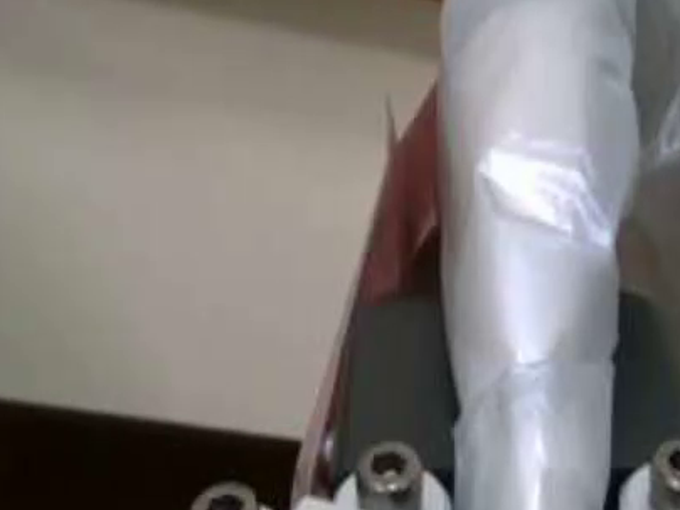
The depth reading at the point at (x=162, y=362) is 13.2 inches.
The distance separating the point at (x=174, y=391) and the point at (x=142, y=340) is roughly 0.8 inches.
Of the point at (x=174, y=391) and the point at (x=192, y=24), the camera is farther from the point at (x=174, y=391).
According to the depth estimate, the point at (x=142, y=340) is 13.1 inches from the camera.
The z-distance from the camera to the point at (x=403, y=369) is 4.5 inches.
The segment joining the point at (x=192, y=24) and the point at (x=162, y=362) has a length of 4.1 inches.
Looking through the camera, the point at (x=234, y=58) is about 11.6 inches away.
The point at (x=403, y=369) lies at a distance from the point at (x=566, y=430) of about 1.1 inches.
